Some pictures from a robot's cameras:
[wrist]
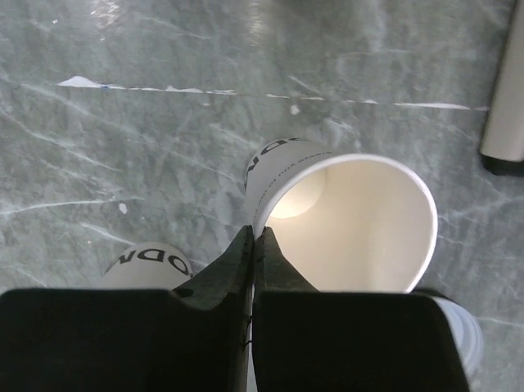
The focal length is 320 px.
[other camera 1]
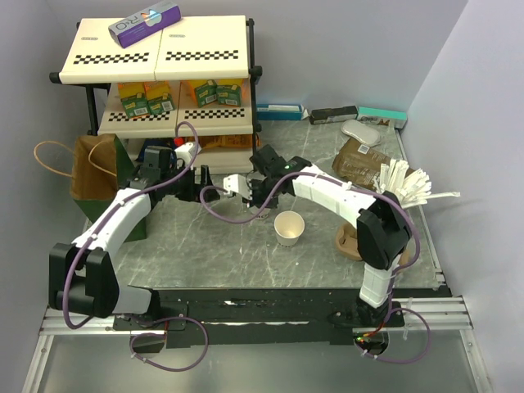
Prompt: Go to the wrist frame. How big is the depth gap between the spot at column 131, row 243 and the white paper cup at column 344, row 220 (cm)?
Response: That's about 4 cm.

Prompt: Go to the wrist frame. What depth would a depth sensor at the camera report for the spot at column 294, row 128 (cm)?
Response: Roughly 23 cm from the viewpoint.

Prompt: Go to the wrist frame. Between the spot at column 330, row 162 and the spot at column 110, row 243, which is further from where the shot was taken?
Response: The spot at column 110, row 243 sits farther back.

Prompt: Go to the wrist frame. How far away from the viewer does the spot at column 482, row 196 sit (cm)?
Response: Close to 28 cm.

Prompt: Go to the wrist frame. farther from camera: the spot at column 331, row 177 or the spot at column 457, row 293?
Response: That's the spot at column 457, row 293.

